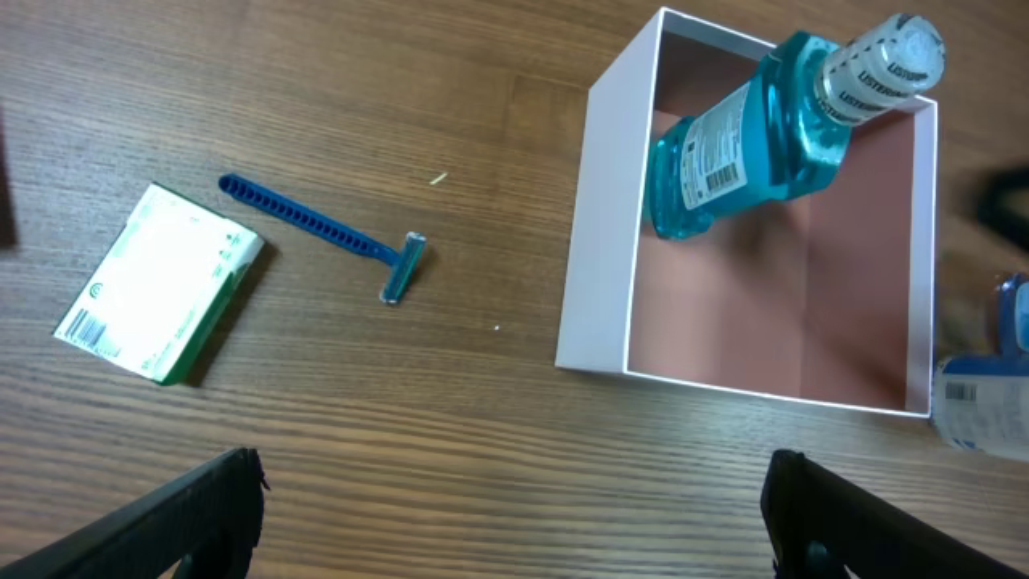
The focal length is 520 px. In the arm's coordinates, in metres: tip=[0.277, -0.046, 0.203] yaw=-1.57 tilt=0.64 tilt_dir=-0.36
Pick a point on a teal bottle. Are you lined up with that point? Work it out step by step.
Teal bottle: pixel (745, 155)
Where the gripper would land, going straight down: (416, 395)
Error right in the picture ≈ 0.150 m
Error up in the picture ≈ 0.124 m
Picture right, in the arm's axes = (cos(yaw), sin(yaw)) = (cos(-1.57), sin(-1.57)) = (0.001, -1.000)
Picture up, in the arm's axes = (-sin(yaw), cos(yaw)) = (1.000, 0.001)
Move = error right × picture right + error up × picture up = 0.150 × (0.001, -1.000) + 0.124 × (1.000, 0.001) = (0.124, -0.150) m
Target = tip + move = (0.277, -0.046) + (0.124, -0.150) = (0.401, -0.196) m
Length of the move = √(0.124² + (-0.150)²) = 0.195 m
Lined up (within 0.02 m)? 0.195 ≥ 0.02, so no
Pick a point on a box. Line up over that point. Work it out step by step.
Box: pixel (148, 306)
Where the gripper would land, going straight down: (416, 395)
Error right in the picture ≈ -0.132 m
Error up in the picture ≈ 0.044 m
Picture right, in the arm's axes = (cos(yaw), sin(yaw)) = (cos(-1.57), sin(-1.57)) = (0.001, -1.000)
Picture up, in the arm's axes = (-sin(yaw), cos(yaw)) = (1.000, 0.001)
Move = error right × picture right + error up × picture up = -0.132 × (0.001, -1.000) + 0.044 × (1.000, 0.001) = (0.044, 0.132) m
Target = tip + move = (0.277, -0.046) + (0.044, 0.132) = (0.321, 0.086) m
Length of the move = √(0.044² + 0.132²) = 0.139 m
Lined up to begin with (within 0.02 m)? 0.139 ≥ 0.02, so no
